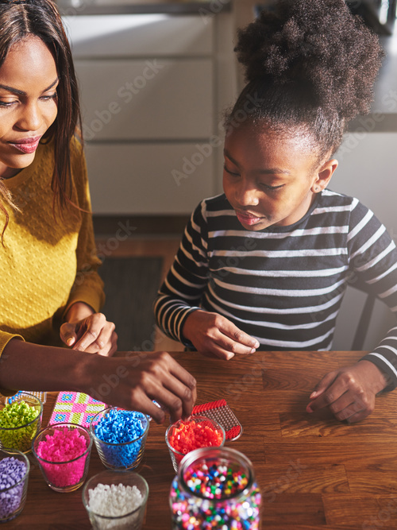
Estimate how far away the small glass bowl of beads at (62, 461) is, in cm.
85.4
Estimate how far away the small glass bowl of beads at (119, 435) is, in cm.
87.8
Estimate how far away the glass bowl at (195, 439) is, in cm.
90.9
